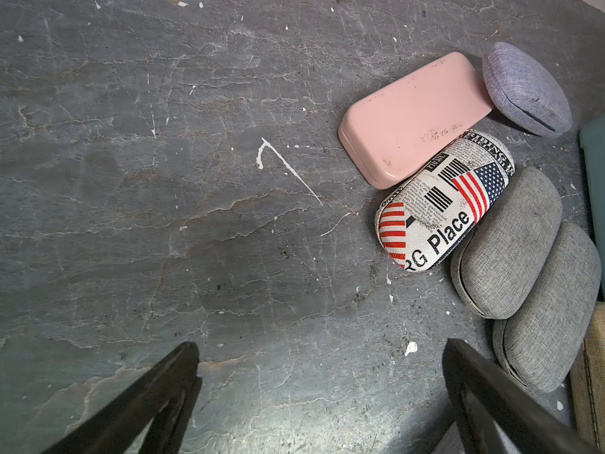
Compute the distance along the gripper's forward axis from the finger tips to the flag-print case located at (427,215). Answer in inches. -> ~4.4 inches.
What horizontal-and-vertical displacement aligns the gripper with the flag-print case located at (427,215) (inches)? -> Right 3.2 inches, up 0.1 inches.
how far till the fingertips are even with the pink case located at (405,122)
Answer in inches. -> ~6.3 inches.
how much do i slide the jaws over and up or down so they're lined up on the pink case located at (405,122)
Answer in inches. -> Right 2.7 inches, up 2.3 inches.
